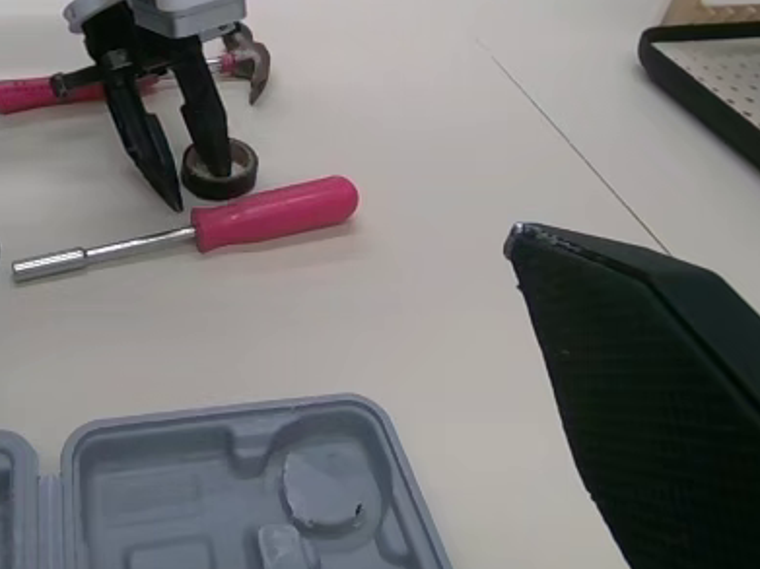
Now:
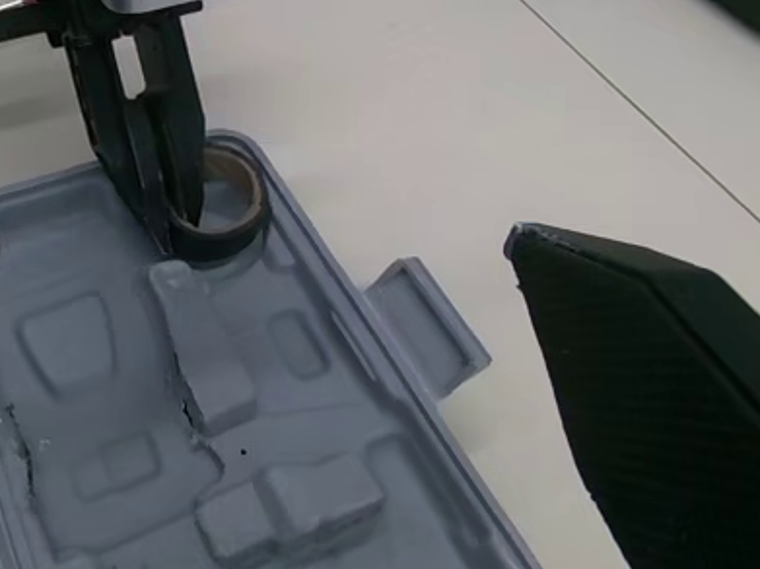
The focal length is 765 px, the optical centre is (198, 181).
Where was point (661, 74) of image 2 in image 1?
out of view
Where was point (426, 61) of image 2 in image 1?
hidden
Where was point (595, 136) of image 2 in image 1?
out of view
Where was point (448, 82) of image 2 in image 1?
hidden
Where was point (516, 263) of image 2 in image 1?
on the gripper
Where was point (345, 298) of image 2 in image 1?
out of view
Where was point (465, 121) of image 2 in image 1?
hidden
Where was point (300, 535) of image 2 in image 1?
out of view
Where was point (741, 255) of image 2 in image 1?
out of view
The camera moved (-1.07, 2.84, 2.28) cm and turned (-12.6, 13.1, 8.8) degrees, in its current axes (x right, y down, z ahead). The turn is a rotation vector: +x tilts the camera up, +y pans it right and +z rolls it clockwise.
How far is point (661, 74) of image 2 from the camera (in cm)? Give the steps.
In image 1: out of view, so can't triangulate
Estimated depth: about 36.0 cm
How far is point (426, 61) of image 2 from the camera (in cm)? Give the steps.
In image 1: hidden, so can't triangulate
Estimated depth: about 35.0 cm
